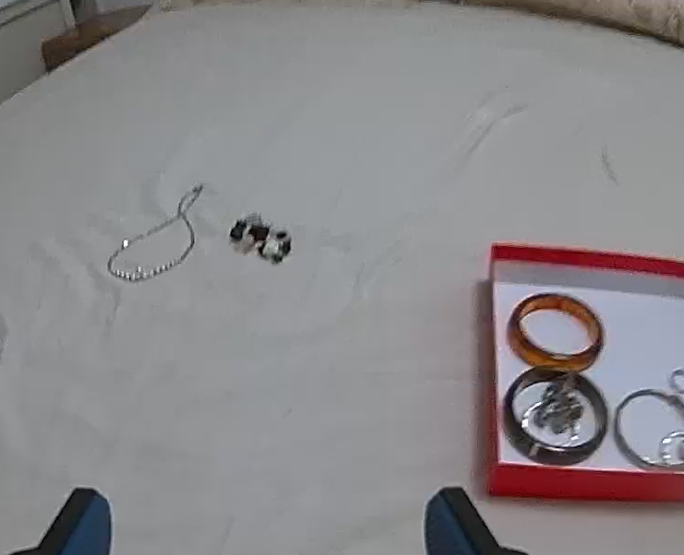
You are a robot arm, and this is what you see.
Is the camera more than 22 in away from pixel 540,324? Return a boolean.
false
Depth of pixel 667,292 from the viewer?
0.438 m
